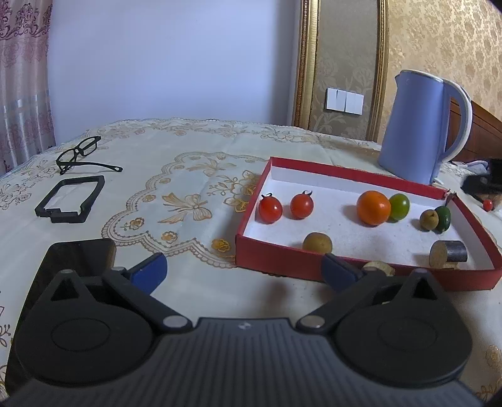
Could you tell me the width of the red tomato @ x=269, y=207?
a) 2.5 centimetres
b) 3.6 centimetres
Answer: a
From where this photo was taken, how far away is the blue kettle @ x=413, y=144?
a) 21.0 centimetres
b) 63.9 centimetres
c) 111.3 centimetres
d) 36.7 centimetres
Answer: d
Distance of the red tomato @ x=269, y=207 from the lens?
a) 23.9 centimetres
b) 46.5 centimetres
Answer: a
